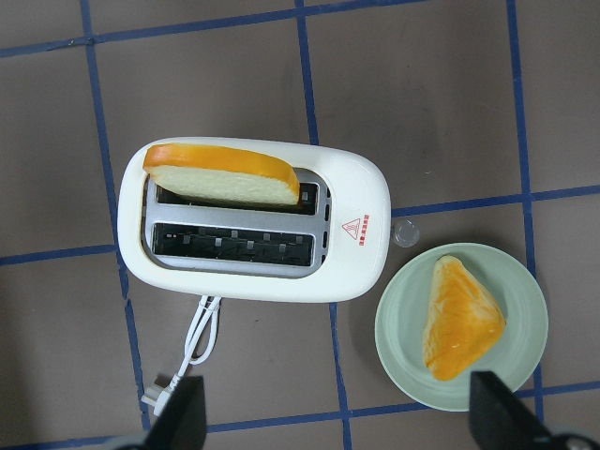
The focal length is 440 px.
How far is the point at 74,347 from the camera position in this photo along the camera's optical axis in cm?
53.2

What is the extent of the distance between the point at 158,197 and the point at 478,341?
36.6 centimetres

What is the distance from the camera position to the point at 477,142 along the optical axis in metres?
0.503

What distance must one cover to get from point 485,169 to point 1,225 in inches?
22.64

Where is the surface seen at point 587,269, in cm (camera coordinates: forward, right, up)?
(51.5, 33.8, -5.3)

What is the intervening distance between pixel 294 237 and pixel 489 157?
0.916 ft

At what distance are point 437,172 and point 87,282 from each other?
0.435 m

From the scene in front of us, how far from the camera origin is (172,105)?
1.646 ft

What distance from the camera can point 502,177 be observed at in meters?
0.506

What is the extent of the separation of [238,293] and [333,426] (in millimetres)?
280

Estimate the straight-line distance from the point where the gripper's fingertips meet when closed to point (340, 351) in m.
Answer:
0.380

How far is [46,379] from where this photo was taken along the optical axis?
0.536m

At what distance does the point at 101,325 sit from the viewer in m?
0.529

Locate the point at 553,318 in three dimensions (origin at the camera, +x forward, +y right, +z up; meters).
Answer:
(0.521, 0.301, -0.112)

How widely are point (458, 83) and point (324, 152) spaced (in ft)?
0.793

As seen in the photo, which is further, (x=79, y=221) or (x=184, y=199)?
(x=79, y=221)

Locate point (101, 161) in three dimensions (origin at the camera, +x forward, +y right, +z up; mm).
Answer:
(509, -234, 74)

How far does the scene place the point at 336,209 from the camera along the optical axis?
0.347 m

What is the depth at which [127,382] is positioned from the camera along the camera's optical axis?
535 millimetres

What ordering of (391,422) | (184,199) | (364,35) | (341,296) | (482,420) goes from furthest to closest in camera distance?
(391,422) > (364,35) > (184,199) > (341,296) > (482,420)

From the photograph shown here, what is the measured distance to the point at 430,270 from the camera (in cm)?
51.0

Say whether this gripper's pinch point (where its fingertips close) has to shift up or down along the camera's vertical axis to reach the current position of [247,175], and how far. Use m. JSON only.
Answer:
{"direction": "up", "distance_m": 0.089}

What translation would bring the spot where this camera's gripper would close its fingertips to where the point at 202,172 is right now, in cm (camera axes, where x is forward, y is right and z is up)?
(11.5, -7.4, 9.1)

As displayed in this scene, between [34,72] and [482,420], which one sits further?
[34,72]

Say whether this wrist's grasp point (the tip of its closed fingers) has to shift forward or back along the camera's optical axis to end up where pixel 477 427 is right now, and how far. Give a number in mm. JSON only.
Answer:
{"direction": "back", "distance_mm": 21}

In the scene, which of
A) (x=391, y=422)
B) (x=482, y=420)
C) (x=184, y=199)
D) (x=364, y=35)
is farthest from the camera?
(x=391, y=422)

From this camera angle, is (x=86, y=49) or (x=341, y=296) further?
(x=86, y=49)
